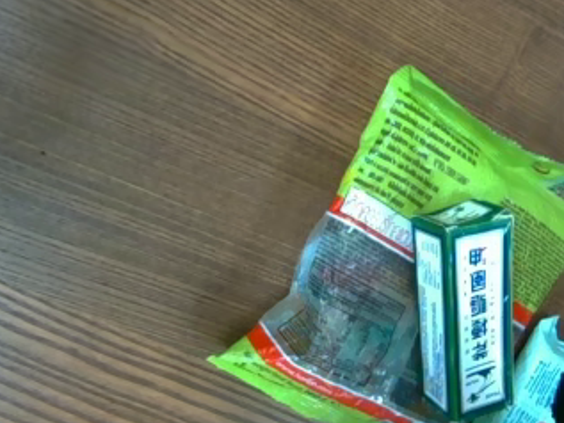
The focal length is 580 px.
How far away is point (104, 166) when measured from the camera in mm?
251

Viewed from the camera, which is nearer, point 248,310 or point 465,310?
point 465,310

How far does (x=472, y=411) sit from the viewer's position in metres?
0.262

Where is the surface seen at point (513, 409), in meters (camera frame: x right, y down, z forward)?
(0.114, 0.098, 0.289)

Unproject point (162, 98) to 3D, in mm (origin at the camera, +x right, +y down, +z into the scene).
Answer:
(-52, -49, 250)

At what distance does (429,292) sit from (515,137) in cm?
9.7

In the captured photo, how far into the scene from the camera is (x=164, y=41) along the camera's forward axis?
0.804 feet

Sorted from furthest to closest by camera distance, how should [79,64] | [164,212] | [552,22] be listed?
[552,22] > [164,212] > [79,64]

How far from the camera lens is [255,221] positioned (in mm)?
270

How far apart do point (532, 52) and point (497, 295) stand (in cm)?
12.3

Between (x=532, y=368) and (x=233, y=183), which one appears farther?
(x=532, y=368)

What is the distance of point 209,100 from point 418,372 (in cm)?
15.9

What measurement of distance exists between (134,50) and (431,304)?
169 millimetres

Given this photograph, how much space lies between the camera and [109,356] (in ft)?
0.883

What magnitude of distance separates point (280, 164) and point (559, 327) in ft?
0.599

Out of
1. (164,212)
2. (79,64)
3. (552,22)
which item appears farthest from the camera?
(552,22)

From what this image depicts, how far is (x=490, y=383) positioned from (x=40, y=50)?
0.243 m

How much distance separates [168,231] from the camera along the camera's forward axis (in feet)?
0.862

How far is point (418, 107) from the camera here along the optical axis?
0.828 feet

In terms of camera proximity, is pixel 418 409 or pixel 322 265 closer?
pixel 322 265

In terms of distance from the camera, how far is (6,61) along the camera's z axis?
0.766 feet

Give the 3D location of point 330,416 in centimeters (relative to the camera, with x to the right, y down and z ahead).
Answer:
(2.3, 10.0, 28.6)

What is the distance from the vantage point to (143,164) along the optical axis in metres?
0.254
